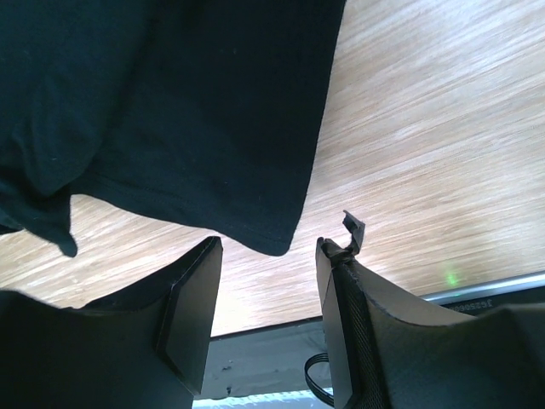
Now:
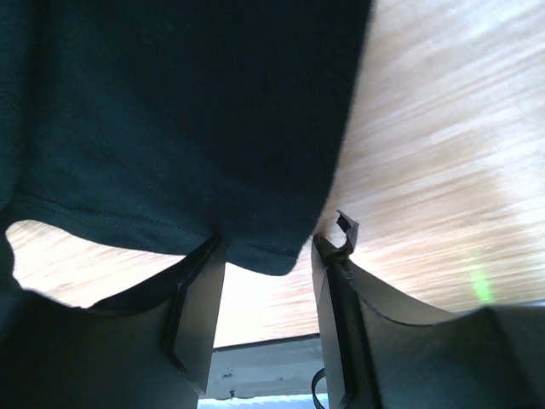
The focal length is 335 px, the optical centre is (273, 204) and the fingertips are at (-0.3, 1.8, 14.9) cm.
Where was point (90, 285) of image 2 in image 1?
[119, 263]
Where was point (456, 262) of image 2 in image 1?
[423, 241]
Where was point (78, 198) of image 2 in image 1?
[127, 174]
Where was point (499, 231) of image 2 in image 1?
[453, 213]
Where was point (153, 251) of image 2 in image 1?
[182, 224]
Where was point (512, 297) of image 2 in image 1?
[471, 278]
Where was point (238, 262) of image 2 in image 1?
[245, 240]
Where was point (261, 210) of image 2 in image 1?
[264, 192]
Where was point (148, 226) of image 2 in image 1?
[178, 201]
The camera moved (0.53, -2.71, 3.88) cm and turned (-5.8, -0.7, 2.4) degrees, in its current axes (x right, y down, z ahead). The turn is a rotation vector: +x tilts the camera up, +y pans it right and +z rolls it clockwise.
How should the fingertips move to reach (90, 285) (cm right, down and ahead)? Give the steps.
Match in image 1: (119, 263)
Lens distortion: small
With the camera's turn undone = (119, 263) rotated by (5.8, 0.7, -2.4) degrees = (128, 234)
Disparity in y = 234 - 285 = -51 px
Pixels from centre = 234 - 204 = 30 px
Depth = (focal length × move down - pixels from centre × move ahead) / disparity = (335 × (-2.71) - 30 × 3.88) / (-51) = (-907.85 - 116.4) / (-51) = -1024.25 / (-51) = 20.1 cm
Right of the camera ≈ -11.2 cm
Down from the camera ≈ 4.9 cm
From the fingertips = (right, down, depth) - fingertips = (-11.2, 4.9, 20.1) - (-0.3, 1.8, 14.9) = (-10.9, 3.1, 5.2) cm
Between the fingers? no
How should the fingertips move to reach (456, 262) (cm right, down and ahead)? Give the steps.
Match in image 1: (423, 241)
Lens distortion: small
With the camera's turn undone = (423, 241) rotated by (5.8, 0.7, -2.4) degrees = (428, 201)
Disparity in y = 201 - 262 = -61 px
Pixels from centre = 201 - 204 = -3 px
Depth = (focal length × move down - pixels from centre × move ahead) / disparity = (335 × (-2.71) - (-3) × 3.88) / (-61) = (-907.85 - (-11.64)) / (-61) = -896.21 / (-61) = 14.7 cm
Right of the camera = (x - centre x) × depth / focal length = (456 - 273) × 14.7 / 335 = 8.0 cm
Down from the camera = (y - centre y) × depth / focal length = (262 - 204) × 14.7 / 335 = 2.5 cm
From the fingertips = (right, down, depth) - fingertips = (8.0, 2.5, 14.7) - (-0.3, 1.8, 14.9) = (8.3, 0.7, -0.2) cm
Between the fingers? no
